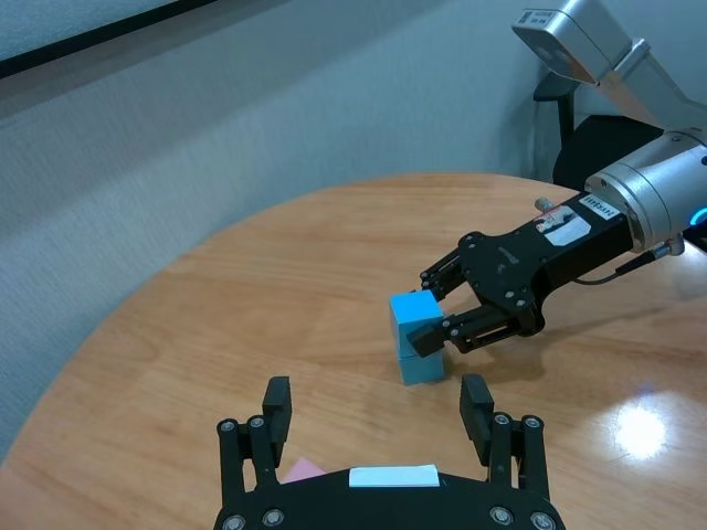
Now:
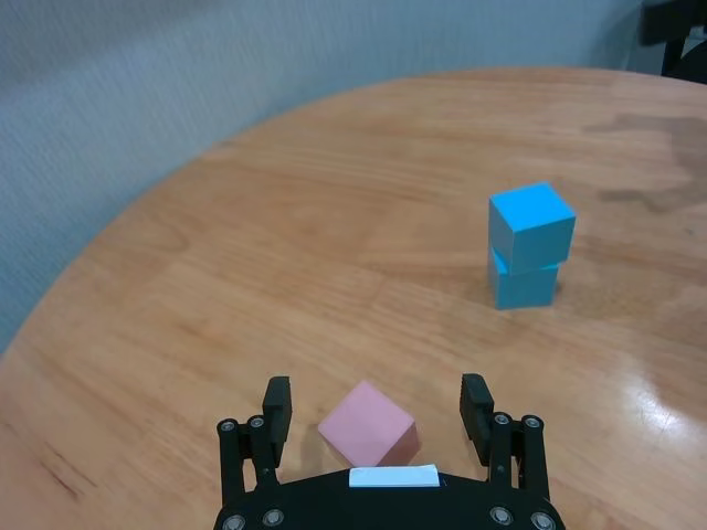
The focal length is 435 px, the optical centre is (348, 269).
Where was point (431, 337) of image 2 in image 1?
[357, 414]
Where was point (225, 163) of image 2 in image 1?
[186, 275]
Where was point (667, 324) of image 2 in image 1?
[524, 383]
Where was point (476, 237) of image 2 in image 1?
[390, 327]
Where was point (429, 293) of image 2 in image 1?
[355, 377]
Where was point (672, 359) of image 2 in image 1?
[526, 410]
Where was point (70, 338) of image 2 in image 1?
[58, 450]
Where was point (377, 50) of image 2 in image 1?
[310, 161]
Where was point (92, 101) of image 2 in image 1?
[69, 239]
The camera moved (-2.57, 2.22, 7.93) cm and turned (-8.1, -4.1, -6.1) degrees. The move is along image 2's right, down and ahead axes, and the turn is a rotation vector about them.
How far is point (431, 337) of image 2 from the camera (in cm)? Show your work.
Same point in image 1: (357, 414)
Lens distortion: small
With the camera's turn undone = (357, 414) rotated by (8.1, 4.1, 6.1) degrees = (376, 350)
Disparity in x = 376 − 431 = -55 px
Pixels from centre = 376 − 348 = 28 px
Depth = (focal length × move right − pixels from centre × move ahead) / disparity = (435 × (-2.57) − 28 × 7.93) / (-55) = (-1117.95 − 222.04) / (-55) = -1339.99 / (-55) = 24.4 cm
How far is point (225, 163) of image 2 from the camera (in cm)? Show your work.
Same point in image 1: (186, 275)
Lens distortion: small
With the camera's turn undone = (186, 275) rotated by (8.1, 4.1, 6.1) degrees = (223, 198)
Disparity in y = 198 − 163 = 35 px
Pixels from centre = 198 − 269 = -71 px
Depth = (focal length × move down − pixels from centre × move ahead) / disparity = (435 × 2.22 − (-71) × 7.93) / 35 = (965.7 − (-563.03)) / 35 = 1528.73 / 35 = 43.7 cm
